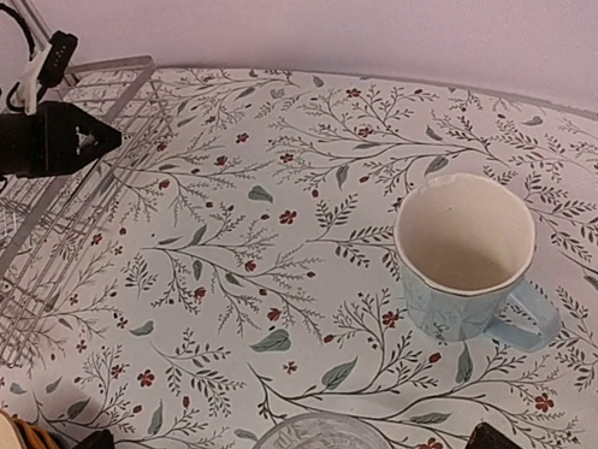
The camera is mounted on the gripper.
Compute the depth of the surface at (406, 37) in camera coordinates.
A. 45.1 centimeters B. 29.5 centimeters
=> A
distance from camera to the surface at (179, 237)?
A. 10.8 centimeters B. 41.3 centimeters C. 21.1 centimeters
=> B
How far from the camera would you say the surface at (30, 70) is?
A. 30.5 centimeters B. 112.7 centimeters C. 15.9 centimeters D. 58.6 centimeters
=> A
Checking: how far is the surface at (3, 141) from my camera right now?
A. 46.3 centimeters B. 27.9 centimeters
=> B
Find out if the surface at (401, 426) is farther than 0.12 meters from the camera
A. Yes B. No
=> A
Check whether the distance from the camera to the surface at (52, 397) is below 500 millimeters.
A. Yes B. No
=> A
